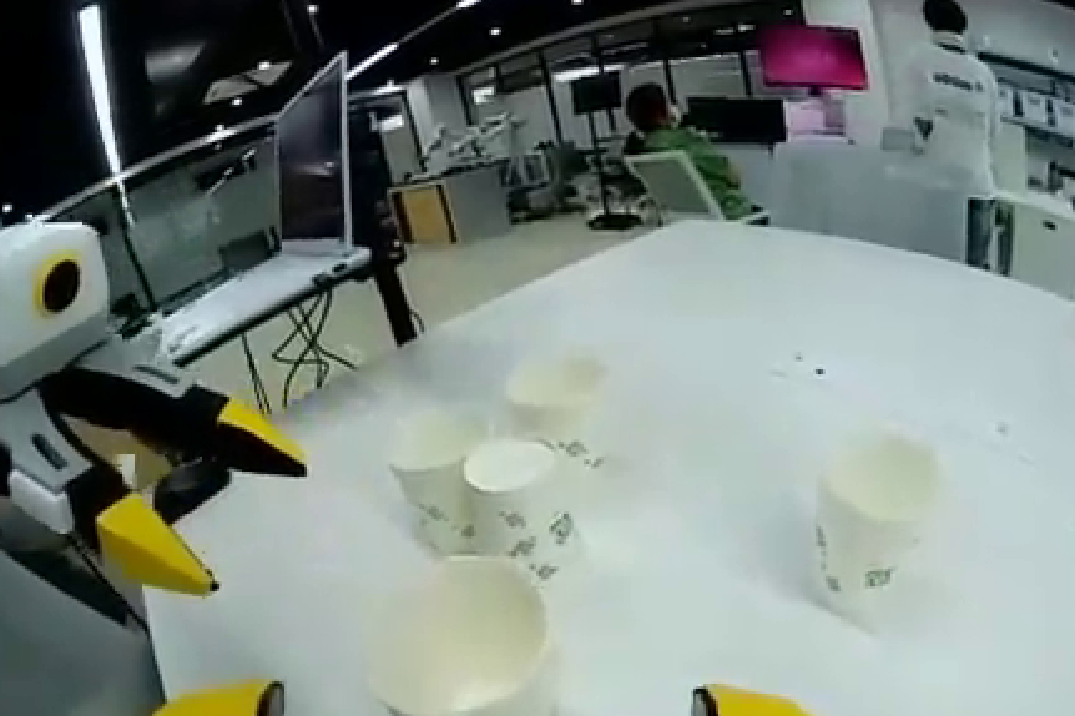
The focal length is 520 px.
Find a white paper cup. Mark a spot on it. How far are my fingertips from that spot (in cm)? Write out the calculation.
Where the fingertips would meet: pixel (526, 648), depth ≈ 12.8 cm
White paper cup: pixel (517, 482), depth ≈ 27.4 cm
Ahead = object depth − fingertip depth = 27.4 − 12.8 = 14.6 cm
Right of the fingertips ≈ 0.7 cm
Down from the fingertips ≈ -3.0 cm
Total distance = √(ahead² + right² + down²) = √(14.6² + 0.7² + (-3.0)²) = 14.9 cm
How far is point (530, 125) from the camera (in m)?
5.079
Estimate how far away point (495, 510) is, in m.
0.277
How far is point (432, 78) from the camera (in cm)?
494.4
